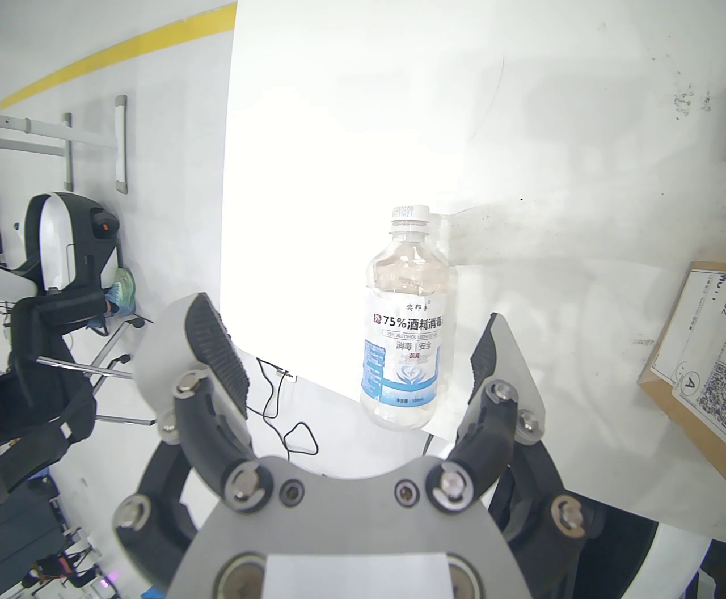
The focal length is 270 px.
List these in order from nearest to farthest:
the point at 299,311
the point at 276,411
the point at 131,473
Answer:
the point at 299,311, the point at 276,411, the point at 131,473

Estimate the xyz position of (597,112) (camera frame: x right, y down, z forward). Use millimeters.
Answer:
(170, -133, 173)

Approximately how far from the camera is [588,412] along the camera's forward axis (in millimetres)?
210

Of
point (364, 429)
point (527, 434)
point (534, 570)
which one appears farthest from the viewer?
point (364, 429)

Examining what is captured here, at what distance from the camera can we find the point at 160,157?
122.7 cm

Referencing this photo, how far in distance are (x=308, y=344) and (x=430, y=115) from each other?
254mm

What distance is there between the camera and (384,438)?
103.2 cm

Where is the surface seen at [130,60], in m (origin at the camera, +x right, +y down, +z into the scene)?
(-1.096, -1.190, 1.195)

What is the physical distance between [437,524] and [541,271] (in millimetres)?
211

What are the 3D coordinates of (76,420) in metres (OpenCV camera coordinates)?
(-1.297, 0.546, 1.168)

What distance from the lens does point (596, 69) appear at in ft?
0.548

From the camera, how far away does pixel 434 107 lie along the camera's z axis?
0.217m

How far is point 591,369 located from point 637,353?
0.033m

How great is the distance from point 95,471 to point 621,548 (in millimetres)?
3744

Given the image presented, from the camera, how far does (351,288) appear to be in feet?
0.924

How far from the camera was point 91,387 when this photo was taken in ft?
3.898

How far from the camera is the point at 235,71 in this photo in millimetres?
287

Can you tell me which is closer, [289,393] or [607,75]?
[607,75]

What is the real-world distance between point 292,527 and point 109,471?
3.358 meters

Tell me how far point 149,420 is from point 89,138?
1651 mm

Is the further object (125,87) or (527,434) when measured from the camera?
(125,87)

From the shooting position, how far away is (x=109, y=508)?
2461 mm

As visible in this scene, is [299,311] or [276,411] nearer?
[299,311]
